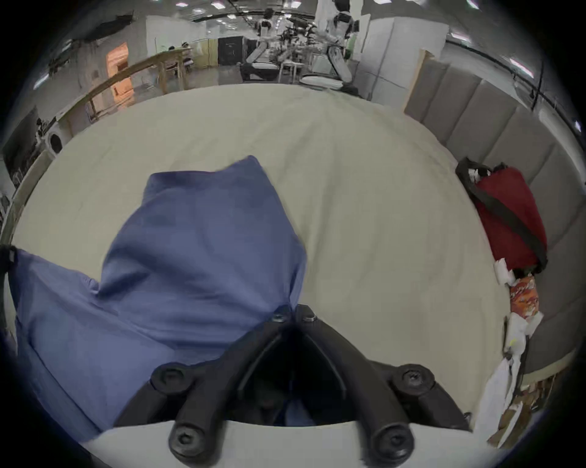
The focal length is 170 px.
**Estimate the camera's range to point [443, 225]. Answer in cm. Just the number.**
18.7

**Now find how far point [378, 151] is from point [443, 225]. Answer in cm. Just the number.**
16.5

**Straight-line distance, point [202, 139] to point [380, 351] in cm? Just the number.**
33.7

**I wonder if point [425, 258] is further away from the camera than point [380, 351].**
Yes

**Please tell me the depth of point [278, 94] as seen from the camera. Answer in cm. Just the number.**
40.3

